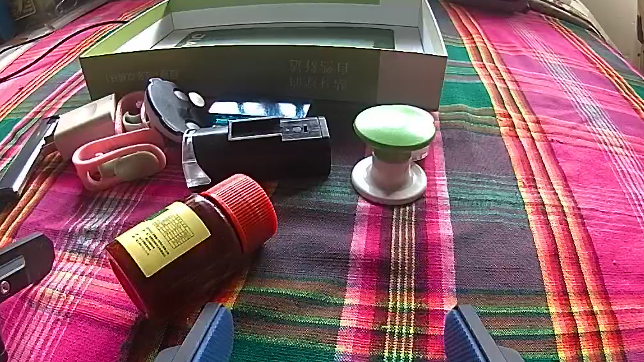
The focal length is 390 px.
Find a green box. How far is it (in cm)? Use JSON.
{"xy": [275, 53], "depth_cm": 20.9}
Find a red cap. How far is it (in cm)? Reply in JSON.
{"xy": [240, 196], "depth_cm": 13.1}
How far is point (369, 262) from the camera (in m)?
0.145
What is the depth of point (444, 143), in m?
0.200
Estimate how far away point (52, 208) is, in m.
0.164
